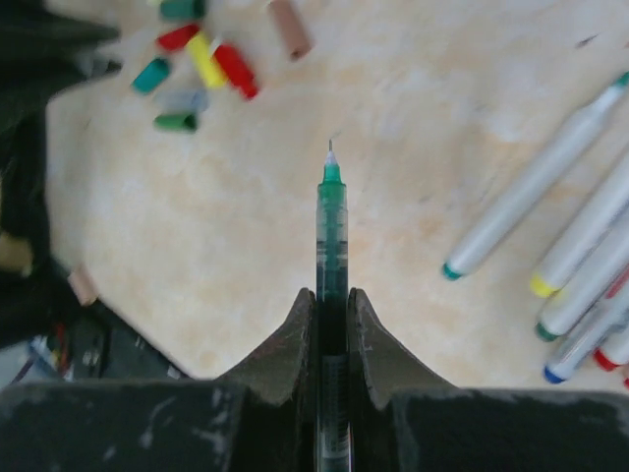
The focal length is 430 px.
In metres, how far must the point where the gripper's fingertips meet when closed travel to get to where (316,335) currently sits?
0.047

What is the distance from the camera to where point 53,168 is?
406mm

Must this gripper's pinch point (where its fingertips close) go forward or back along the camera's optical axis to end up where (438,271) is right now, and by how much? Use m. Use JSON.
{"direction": "forward", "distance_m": 0.066}

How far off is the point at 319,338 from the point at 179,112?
23.9 centimetres

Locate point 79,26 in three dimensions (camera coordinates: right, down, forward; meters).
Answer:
(-0.119, -0.106, 0.224)

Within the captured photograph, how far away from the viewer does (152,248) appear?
1.140ft

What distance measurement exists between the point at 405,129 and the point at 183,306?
0.225m

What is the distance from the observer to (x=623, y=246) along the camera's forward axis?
0.158m

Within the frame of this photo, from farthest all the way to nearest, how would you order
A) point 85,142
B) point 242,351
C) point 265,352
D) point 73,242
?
point 73,242, point 85,142, point 242,351, point 265,352

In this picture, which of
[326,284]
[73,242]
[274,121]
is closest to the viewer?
[326,284]

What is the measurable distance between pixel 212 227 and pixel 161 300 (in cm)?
9.5

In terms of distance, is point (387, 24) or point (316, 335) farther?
point (387, 24)

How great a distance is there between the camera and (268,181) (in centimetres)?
26.6

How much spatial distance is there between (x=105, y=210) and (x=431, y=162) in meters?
0.289

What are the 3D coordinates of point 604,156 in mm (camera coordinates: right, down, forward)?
(118, -32, 163)

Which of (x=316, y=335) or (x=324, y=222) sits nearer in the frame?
(x=316, y=335)

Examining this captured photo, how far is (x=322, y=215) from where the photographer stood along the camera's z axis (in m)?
0.130

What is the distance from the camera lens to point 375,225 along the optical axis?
0.230 meters

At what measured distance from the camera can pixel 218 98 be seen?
275mm

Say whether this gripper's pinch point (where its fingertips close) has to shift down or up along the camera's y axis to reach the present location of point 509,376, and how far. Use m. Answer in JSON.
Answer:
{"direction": "down", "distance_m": 0.049}

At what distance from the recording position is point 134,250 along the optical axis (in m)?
0.362

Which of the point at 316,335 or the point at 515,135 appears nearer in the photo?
the point at 316,335

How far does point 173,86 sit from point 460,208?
0.210 meters

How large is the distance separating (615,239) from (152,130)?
295 millimetres

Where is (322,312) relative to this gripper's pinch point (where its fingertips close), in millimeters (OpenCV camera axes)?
(-6, 0, -28)

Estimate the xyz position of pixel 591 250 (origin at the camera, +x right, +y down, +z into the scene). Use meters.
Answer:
(0.116, 0.006, 0.169)

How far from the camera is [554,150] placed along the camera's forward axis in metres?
0.172
